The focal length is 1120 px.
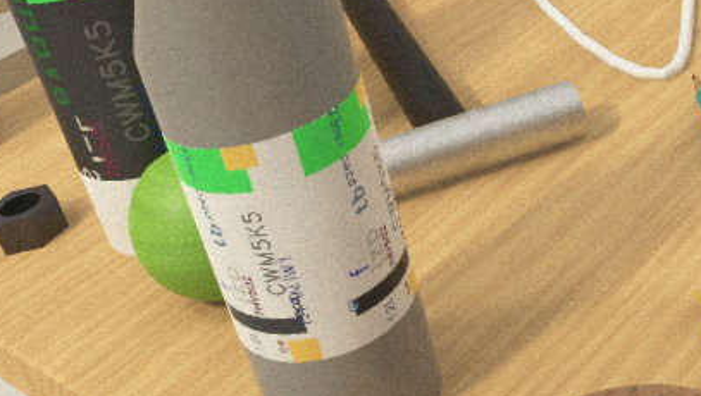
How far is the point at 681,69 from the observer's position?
51.9 centimetres

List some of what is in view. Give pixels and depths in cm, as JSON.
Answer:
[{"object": "hammer", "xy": [433, 105], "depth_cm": 49.7}]

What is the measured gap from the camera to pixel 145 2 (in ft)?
0.972

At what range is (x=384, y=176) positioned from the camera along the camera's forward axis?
33.4 centimetres

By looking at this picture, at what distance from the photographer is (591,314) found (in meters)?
0.387

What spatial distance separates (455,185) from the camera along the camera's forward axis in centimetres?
48.4

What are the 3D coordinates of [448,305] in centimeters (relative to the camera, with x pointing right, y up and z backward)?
(3.6, -3.9, -41.2)

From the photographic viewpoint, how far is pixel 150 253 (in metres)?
0.426

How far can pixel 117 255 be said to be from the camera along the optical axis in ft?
1.660

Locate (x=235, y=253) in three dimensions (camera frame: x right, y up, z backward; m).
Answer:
(-0.033, -0.016, -0.324)

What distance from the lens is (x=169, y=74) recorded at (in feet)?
0.970
